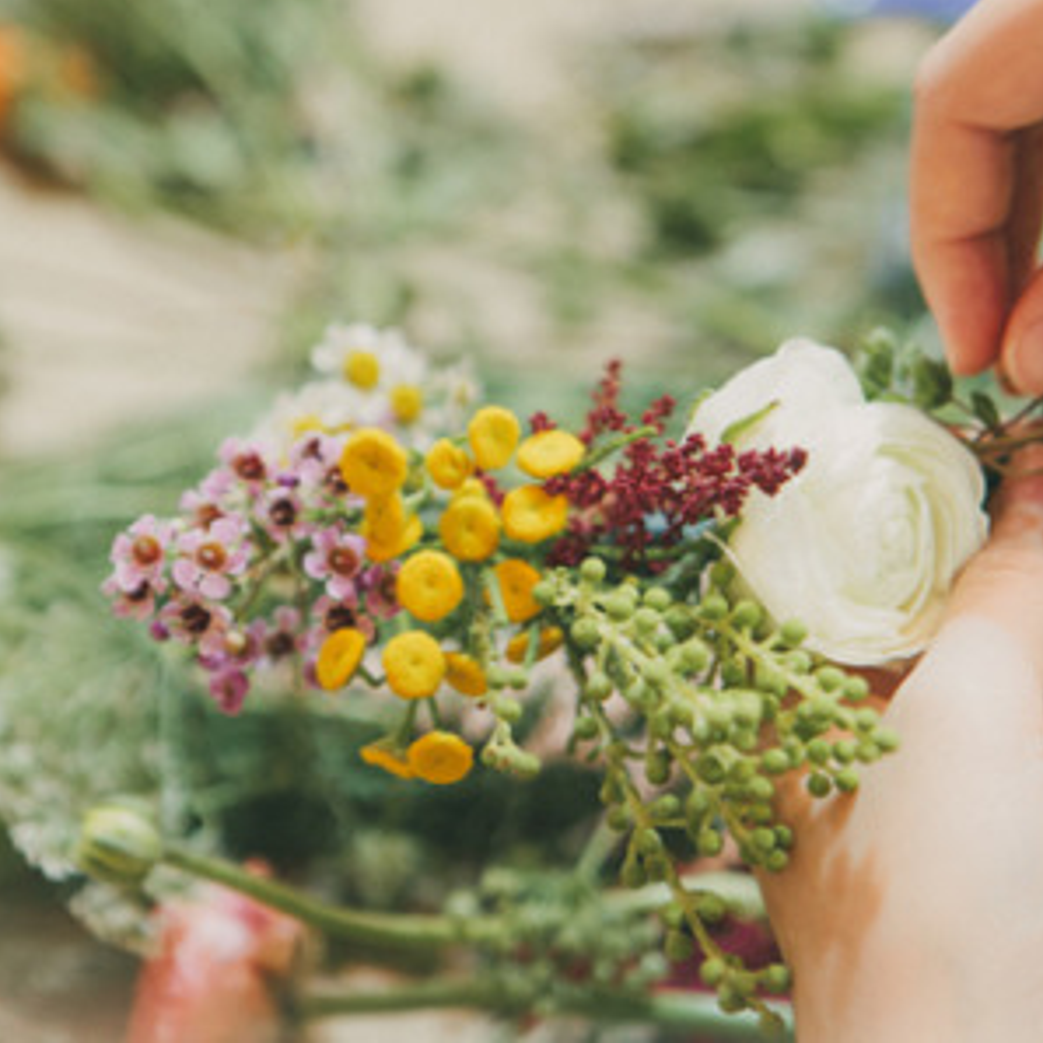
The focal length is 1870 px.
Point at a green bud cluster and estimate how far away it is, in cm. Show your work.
Pixel: (705, 743)
Endpoints: (659, 586), (775, 1016)
Span in pixels = sqrt((775 - 659)^2 + (1016 - 586)^2) = 445 px
True span ≈ 7.9 cm
Depth = focal length * true span / span in pixels = 1870 * 7.9 / 445 = 33.2 cm
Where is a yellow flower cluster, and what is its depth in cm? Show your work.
Pixel: (453, 568)
Endpoints: (404, 775), (488, 407)
Span in pixels = sqrt((488 - 404)^2 + (775 - 407)^2) = 377 px
True span ≈ 6.9 cm
Depth = focal length * true span / span in pixels = 1870 * 6.9 / 377 = 34.2 cm
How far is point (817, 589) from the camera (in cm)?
34.2
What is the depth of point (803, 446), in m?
0.351
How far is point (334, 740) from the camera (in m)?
0.486
